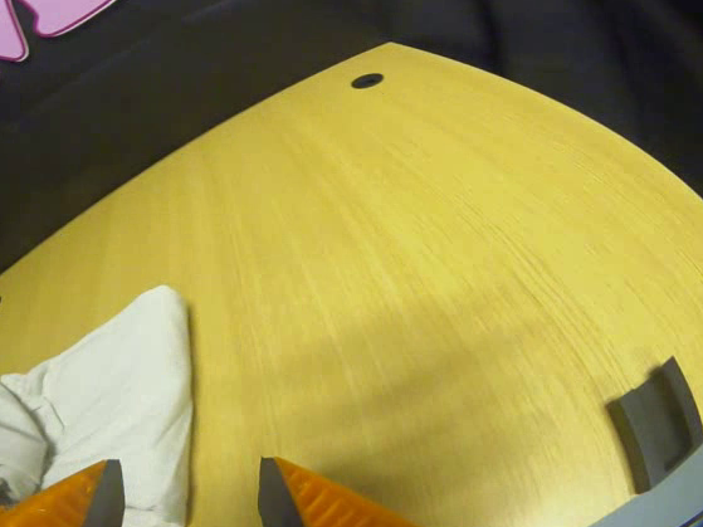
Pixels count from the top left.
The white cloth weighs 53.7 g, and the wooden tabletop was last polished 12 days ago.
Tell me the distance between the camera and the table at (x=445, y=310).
That's 0.280 m.
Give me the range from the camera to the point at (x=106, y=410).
Around 0.279 m.
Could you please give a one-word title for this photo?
Tabletop
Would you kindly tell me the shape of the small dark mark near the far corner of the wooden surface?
It looks like a small oval.
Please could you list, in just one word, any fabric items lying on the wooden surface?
Cloth
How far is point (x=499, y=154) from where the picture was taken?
Somewhere near 0.374 m.
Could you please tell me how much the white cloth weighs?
The white cloth weighs 53.7 g.
